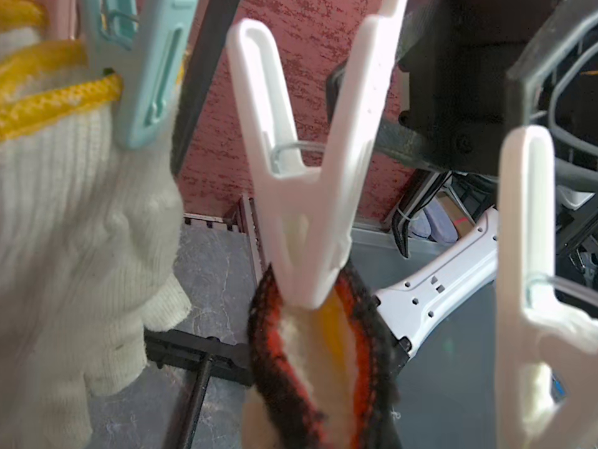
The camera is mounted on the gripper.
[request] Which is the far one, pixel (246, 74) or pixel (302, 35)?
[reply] pixel (302, 35)
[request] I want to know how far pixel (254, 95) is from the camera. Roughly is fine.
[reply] about 0.08 m
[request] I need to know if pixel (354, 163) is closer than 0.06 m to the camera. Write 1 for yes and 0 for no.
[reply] 0
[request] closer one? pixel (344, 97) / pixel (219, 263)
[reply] pixel (344, 97)
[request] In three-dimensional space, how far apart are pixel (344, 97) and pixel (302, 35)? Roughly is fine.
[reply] about 0.48 m
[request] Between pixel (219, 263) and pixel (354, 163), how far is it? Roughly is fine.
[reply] about 0.51 m
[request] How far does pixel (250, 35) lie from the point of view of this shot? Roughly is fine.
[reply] about 0.08 m
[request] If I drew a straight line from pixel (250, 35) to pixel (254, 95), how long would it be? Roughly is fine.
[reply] about 0.01 m
